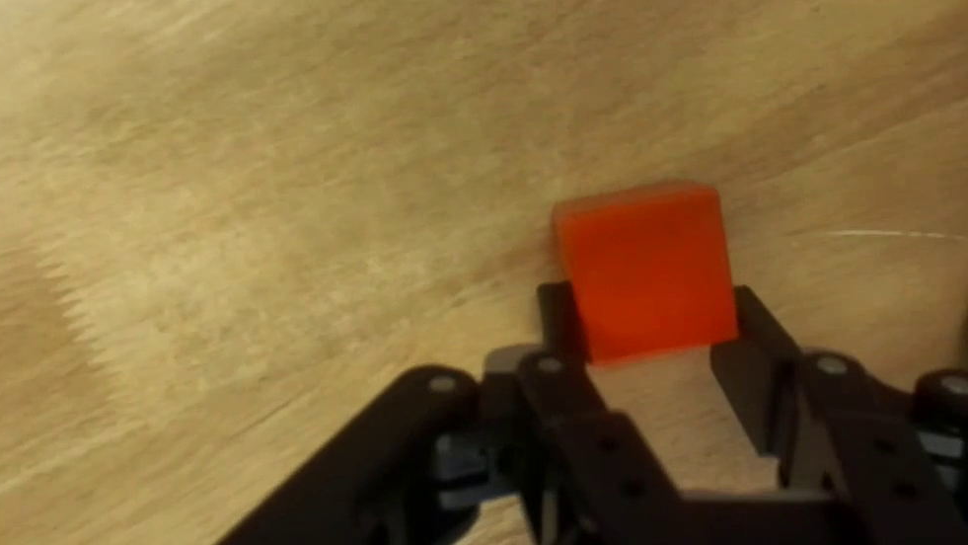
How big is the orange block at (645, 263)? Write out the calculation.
Physical size ~ 3.4 cm
Endpoints: (632, 190), (661, 352)
Apparent size = sqrt((661 - 632)**2 + (352 - 190)**2) = 165 px
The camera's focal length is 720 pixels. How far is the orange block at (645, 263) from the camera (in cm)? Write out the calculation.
Distance from the camera = focal length * physical size / apparent size = 720 * 3.4 / 165 = 14.8 cm
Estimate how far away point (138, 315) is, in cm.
17.2
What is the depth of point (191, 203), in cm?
17.0
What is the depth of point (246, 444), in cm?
17.8
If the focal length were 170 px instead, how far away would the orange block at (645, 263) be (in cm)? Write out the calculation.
Distance from the camera = focal length * physical size / apparent size = 170 * 3.4 / 165 = 3.5 cm
